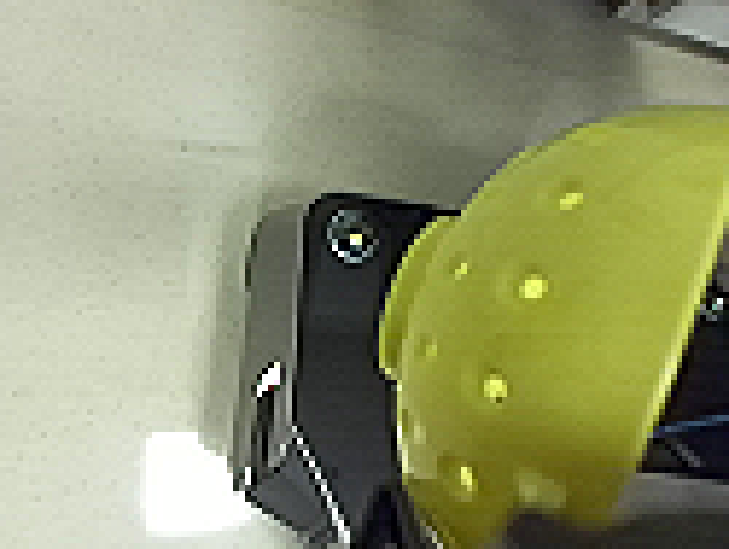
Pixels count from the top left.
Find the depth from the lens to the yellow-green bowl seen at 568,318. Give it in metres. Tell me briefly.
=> Looks like 0.101 metres.
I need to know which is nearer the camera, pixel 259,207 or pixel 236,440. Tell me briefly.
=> Closer: pixel 236,440
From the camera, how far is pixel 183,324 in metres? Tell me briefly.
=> 0.778 metres.
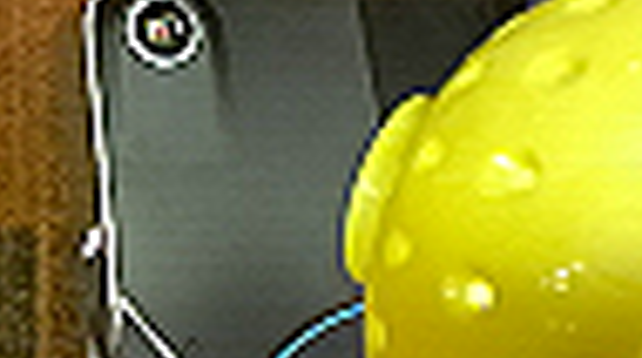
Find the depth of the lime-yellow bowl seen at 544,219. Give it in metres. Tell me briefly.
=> Looks like 0.088 metres.
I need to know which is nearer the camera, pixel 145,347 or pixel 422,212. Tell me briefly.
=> Closer: pixel 422,212
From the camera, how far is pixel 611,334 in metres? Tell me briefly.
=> 0.084 metres.
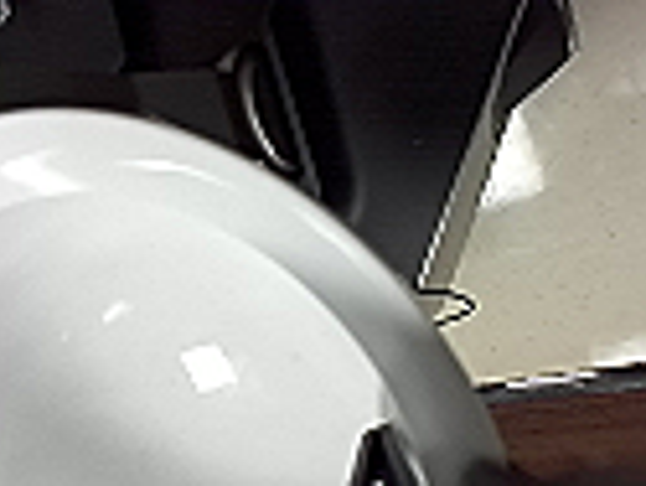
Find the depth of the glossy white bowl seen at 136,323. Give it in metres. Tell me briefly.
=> Looks like 0.155 metres.
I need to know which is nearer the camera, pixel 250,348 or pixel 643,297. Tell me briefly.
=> Closer: pixel 250,348
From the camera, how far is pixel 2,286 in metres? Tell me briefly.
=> 0.149 metres.
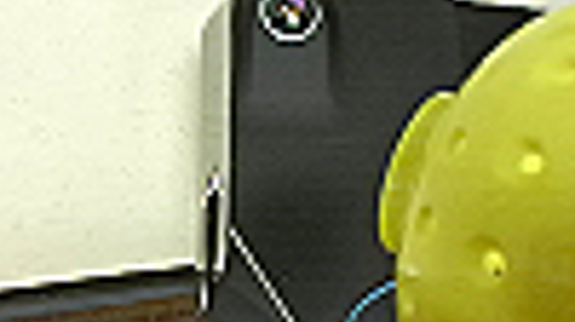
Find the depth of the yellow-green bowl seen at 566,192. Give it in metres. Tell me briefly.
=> Looks like 0.091 metres.
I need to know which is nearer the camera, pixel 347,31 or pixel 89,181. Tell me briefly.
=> Closer: pixel 347,31
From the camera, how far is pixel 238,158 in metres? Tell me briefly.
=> 0.442 metres.
